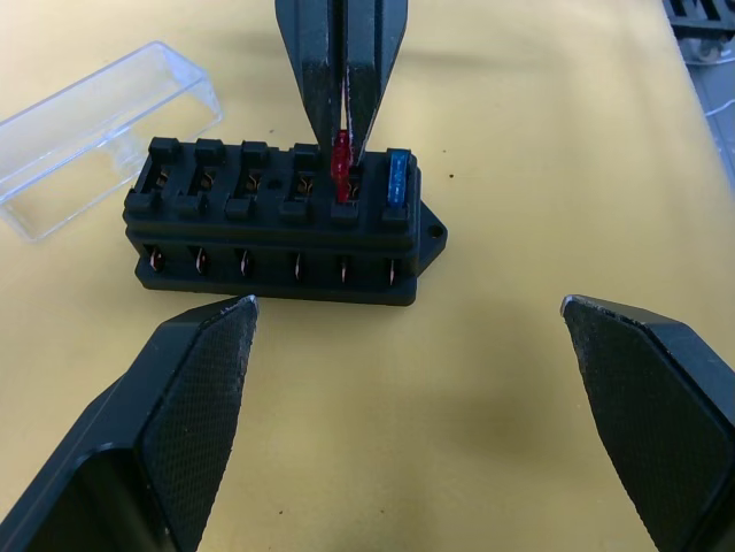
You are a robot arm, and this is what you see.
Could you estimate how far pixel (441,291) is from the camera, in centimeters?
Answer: 14.5 centimeters
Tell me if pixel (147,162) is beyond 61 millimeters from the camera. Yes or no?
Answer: yes
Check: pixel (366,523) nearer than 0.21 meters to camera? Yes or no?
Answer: yes
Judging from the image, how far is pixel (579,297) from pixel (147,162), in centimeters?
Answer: 13.0 centimeters
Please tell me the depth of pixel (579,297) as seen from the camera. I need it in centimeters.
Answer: 10.0 centimeters
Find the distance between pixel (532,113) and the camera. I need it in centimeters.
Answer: 19.1 centimeters
